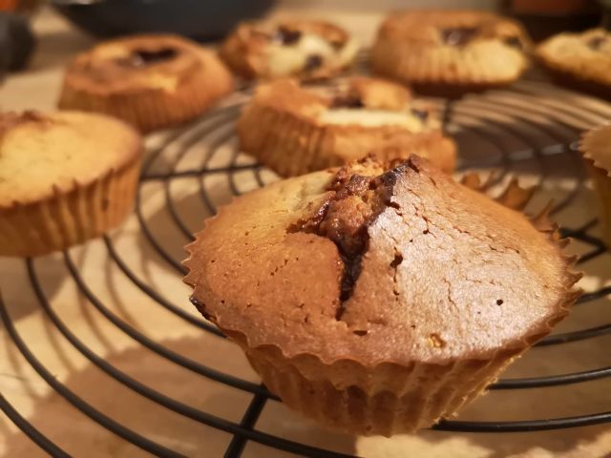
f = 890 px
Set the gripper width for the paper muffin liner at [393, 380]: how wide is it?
around 6.0 cm
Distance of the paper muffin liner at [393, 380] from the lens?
around 16.3 cm
